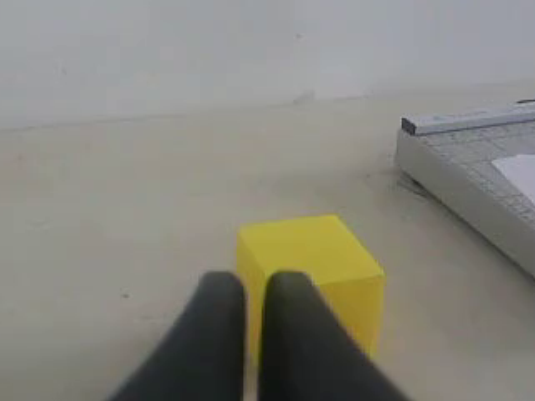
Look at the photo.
Question: What side-to-side motion aligns the claw with the yellow cube at (320, 247)?
Answer: I'd say 3.9 cm right.

